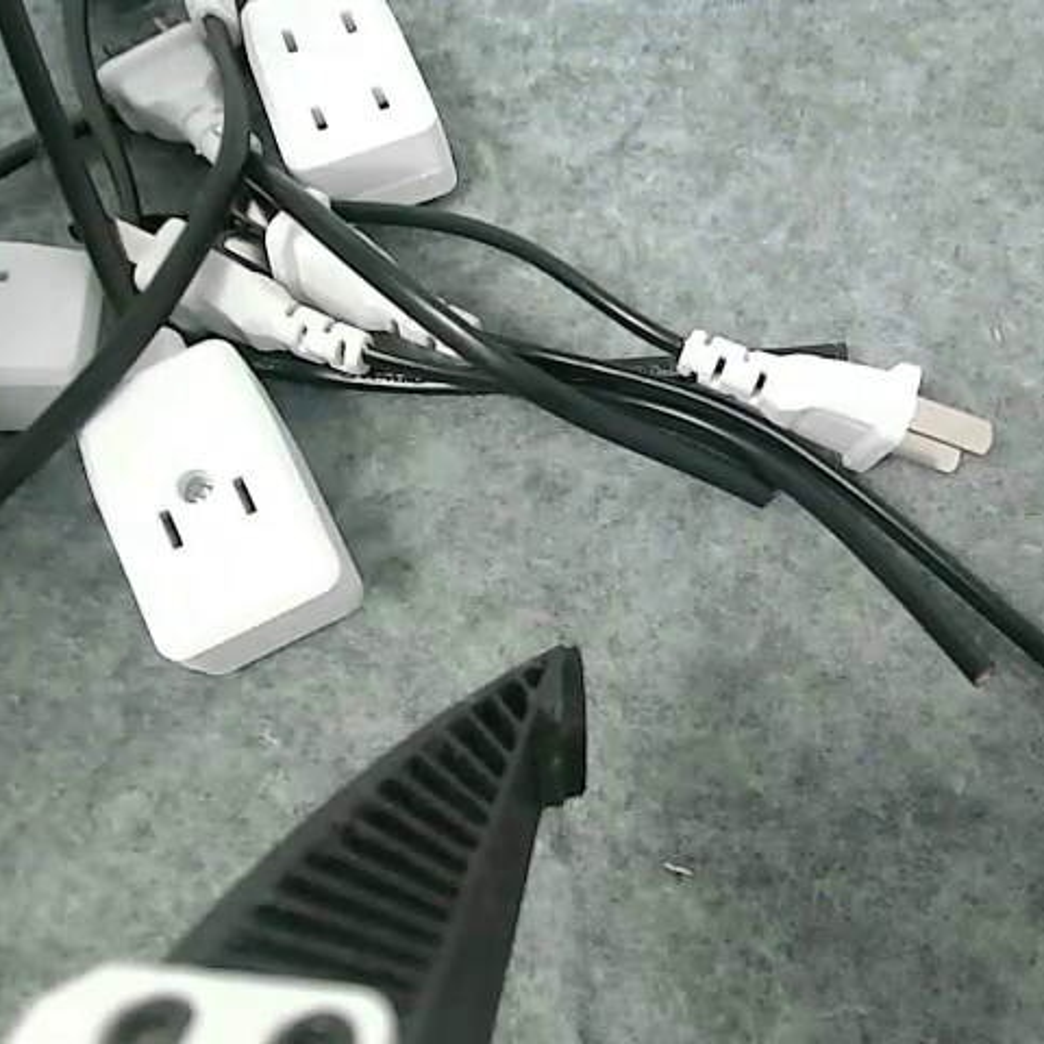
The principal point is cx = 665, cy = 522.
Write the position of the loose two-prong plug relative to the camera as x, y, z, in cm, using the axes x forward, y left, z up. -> (16.6, -3.0, 2.0)
